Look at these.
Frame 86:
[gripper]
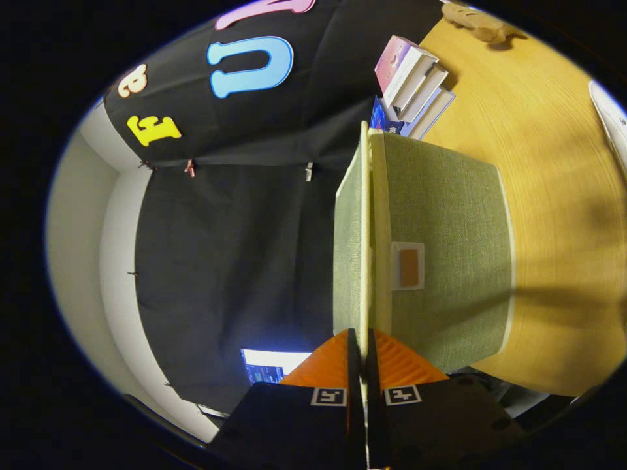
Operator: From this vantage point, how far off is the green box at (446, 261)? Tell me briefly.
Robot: Roughly 0.152 m from the viewpoint.
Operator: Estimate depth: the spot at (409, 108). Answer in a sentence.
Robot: The camera is 0.304 m from the spot at (409, 108).
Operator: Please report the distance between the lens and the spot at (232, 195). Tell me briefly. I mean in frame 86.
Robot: About 1.052 m from the camera.
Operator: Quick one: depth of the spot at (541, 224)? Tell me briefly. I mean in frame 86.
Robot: Roughly 0.125 m.
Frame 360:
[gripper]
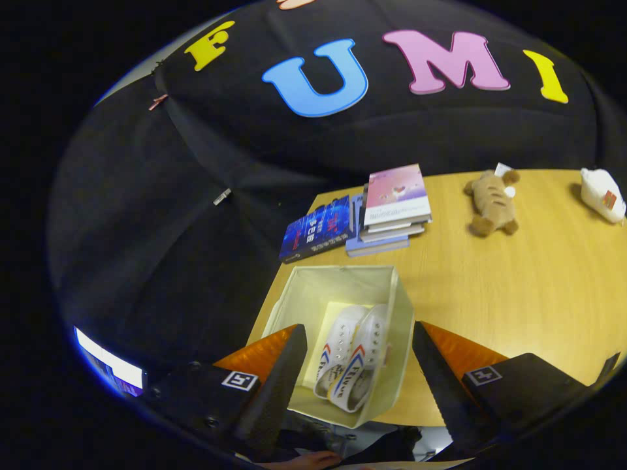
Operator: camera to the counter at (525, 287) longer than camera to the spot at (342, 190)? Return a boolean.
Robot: False
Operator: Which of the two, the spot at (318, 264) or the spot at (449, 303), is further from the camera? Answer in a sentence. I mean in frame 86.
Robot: The spot at (318, 264), it's more distant.
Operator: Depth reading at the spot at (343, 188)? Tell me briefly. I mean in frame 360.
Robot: 0.875 m or so.
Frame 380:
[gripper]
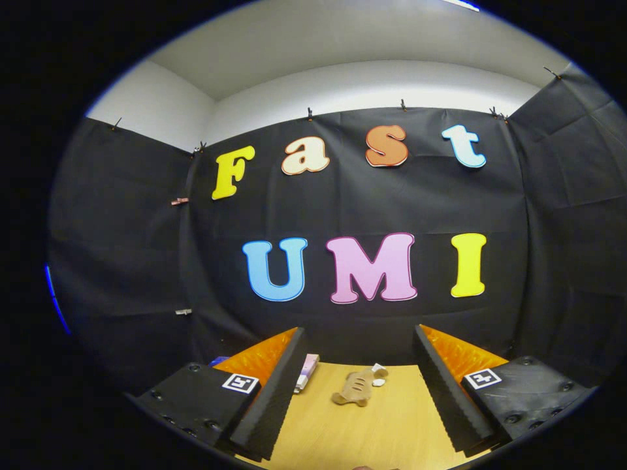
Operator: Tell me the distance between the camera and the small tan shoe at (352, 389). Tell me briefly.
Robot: 0.488 m or so.
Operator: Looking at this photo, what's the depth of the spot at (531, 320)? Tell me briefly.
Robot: 0.497 m, roughly.
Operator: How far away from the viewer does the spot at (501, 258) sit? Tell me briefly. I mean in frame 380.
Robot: Depth: 0.655 m.
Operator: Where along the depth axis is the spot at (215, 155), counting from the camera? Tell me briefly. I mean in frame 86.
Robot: 1.016 m.
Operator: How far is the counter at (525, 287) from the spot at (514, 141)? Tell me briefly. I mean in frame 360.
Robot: Close to 0.571 m.
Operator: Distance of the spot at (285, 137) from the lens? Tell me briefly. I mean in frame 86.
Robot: Roughly 0.919 m.
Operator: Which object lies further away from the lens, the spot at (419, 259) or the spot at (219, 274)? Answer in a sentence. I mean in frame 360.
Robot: The more distant is the spot at (219, 274).
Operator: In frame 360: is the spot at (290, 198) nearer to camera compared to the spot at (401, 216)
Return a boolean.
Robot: False
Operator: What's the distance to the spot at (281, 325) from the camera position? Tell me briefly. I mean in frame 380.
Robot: Looks like 0.930 m.
